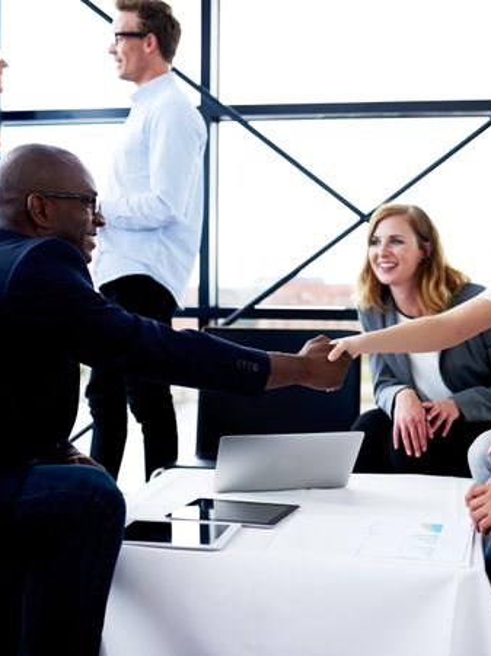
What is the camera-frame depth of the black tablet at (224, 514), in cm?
159.0
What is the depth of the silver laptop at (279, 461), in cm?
175.0
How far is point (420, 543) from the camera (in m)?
1.43
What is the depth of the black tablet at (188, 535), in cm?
144.8
